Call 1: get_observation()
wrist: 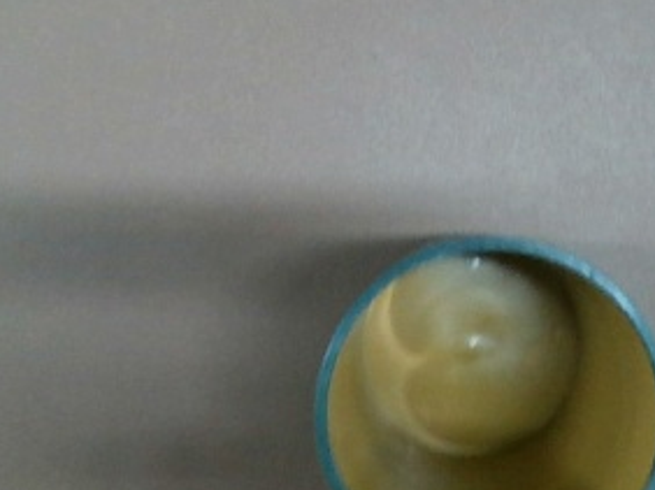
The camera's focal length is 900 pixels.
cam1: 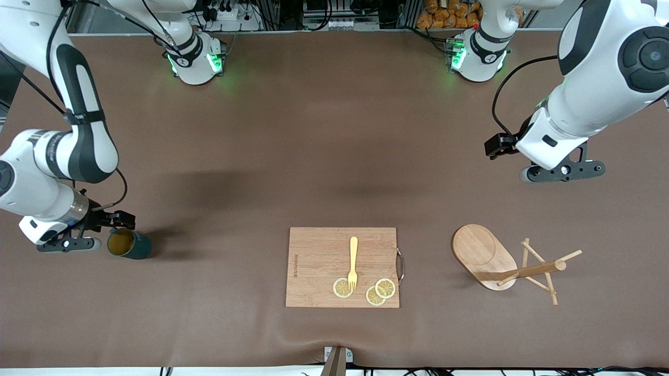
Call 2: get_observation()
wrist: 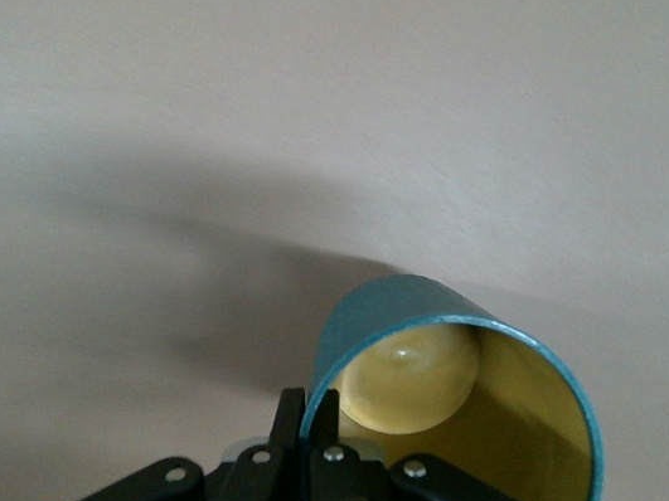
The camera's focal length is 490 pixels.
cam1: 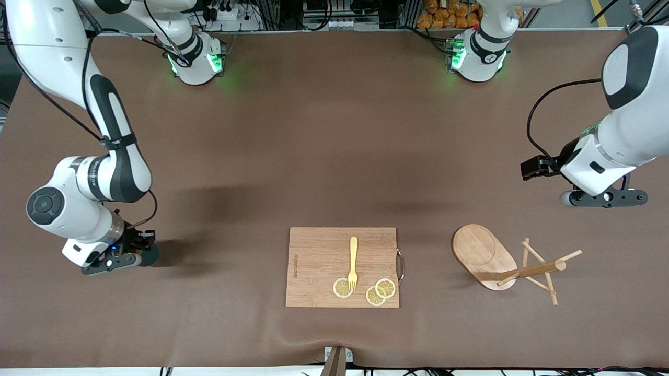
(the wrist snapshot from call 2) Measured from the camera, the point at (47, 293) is 26.3 centimetres away.
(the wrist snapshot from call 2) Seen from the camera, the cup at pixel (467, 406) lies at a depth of 21.7 centimetres.
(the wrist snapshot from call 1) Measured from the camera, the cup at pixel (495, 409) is 29.8 centimetres away.
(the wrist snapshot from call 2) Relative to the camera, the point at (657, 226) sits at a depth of 25.8 centimetres.
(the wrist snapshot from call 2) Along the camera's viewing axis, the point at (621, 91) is 25.0 centimetres out.
